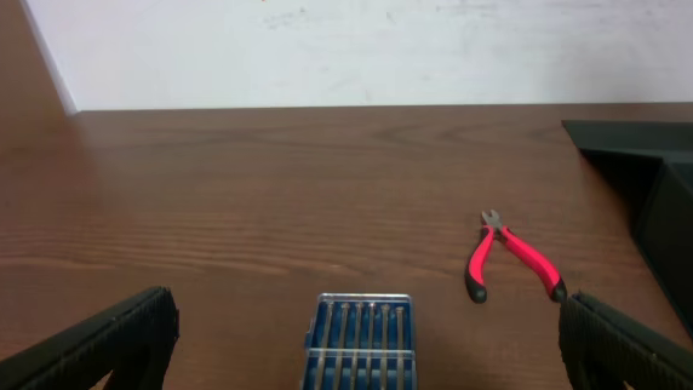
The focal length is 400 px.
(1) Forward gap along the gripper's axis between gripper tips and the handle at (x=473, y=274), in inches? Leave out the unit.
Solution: 6.6
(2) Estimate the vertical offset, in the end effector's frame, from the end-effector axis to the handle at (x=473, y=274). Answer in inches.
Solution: down 5.2
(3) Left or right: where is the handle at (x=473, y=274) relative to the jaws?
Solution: right
